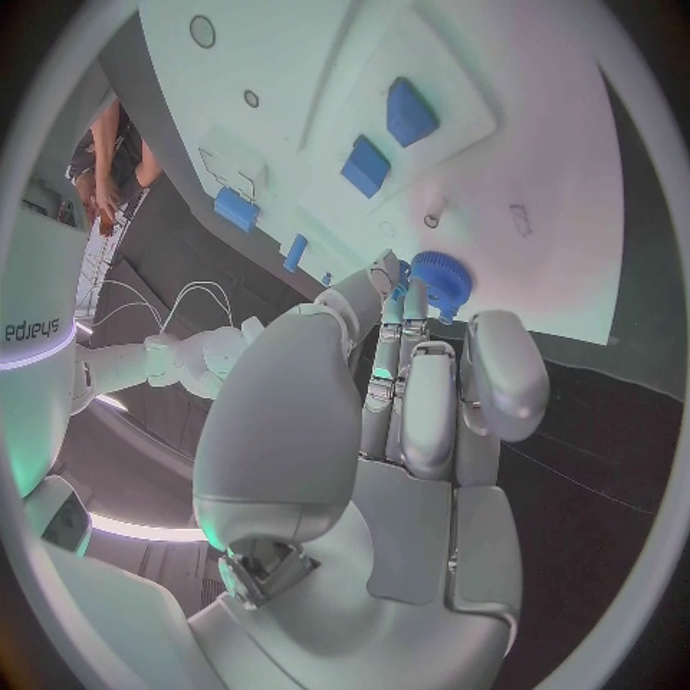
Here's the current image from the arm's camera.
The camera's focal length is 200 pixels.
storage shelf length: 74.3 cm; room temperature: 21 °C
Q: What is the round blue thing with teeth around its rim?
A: A blue gear.
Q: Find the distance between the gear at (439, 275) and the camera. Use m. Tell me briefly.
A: Somewhere near 0.138 meters.
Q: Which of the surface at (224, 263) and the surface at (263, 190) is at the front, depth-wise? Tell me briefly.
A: The surface at (263, 190) is nearer the lens.
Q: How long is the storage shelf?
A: The storage shelf is 74.3 cm long.
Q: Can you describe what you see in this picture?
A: A silver robotic hand reaches toward a white table holding several blue parts, with another robot arm and part of a person visible off to the left.
